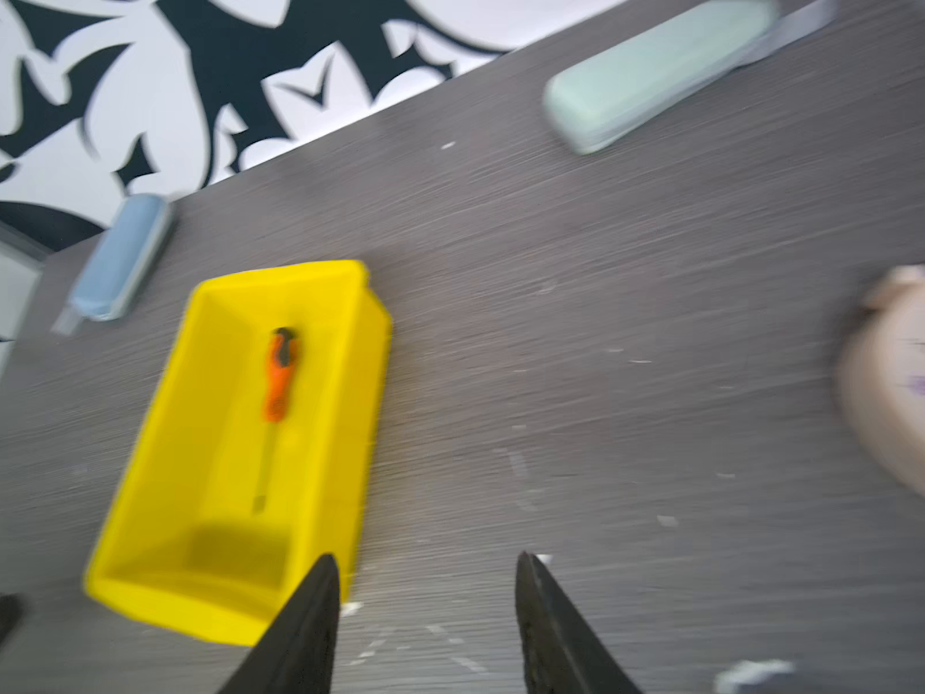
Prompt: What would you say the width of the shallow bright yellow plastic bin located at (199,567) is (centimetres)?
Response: ~18.4 cm

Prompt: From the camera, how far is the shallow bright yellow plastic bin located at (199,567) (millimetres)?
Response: ~321 mm

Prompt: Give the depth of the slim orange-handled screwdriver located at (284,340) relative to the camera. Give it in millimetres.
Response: ~348 mm

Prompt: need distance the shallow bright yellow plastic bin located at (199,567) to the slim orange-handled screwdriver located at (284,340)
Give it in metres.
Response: ~0.188 m

